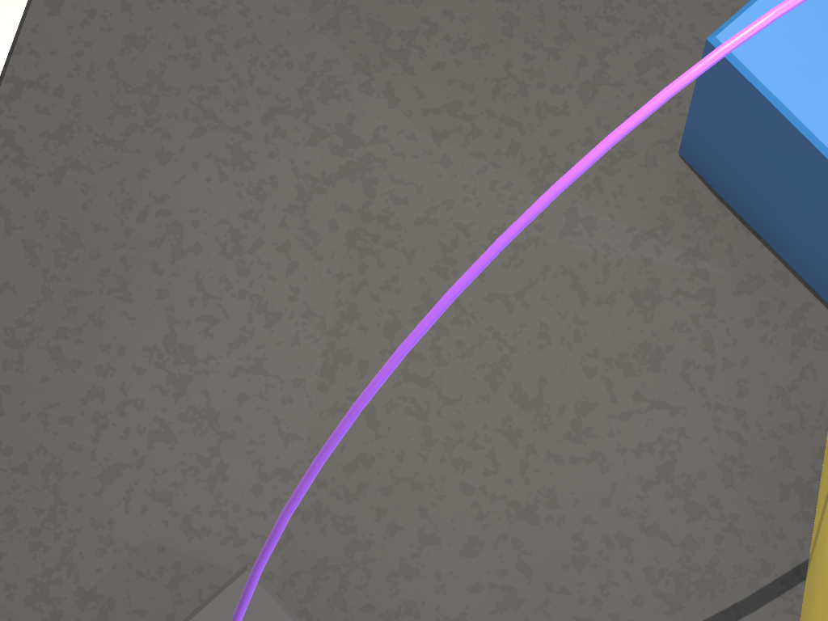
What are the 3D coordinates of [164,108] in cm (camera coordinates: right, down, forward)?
(-9.1, -7.4, 110.8)

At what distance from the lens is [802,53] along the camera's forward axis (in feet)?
3.26

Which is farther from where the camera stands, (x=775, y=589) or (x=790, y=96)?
(x=775, y=589)

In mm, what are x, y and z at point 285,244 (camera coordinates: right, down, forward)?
(-46, -24, 1093)

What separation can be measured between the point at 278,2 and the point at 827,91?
230 mm

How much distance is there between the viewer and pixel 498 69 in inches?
43.80

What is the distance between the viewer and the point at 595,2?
1120 mm

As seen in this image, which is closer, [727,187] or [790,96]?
[790,96]

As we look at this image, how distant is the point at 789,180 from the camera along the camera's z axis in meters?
1.03

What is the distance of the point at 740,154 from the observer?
1.05 metres

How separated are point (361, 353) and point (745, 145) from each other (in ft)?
0.51

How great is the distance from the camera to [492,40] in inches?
43.93

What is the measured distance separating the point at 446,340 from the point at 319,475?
67 mm

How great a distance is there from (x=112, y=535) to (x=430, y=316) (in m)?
0.24

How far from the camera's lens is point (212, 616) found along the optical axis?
3.364 ft

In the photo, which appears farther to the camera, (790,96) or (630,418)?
(630,418)

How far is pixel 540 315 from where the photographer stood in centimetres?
108.5

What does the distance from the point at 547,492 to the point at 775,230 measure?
0.12 m

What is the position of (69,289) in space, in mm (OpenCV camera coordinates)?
(-123, -7, 1087)

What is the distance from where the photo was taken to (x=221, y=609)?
1026mm

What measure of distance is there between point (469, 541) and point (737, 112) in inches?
6.95
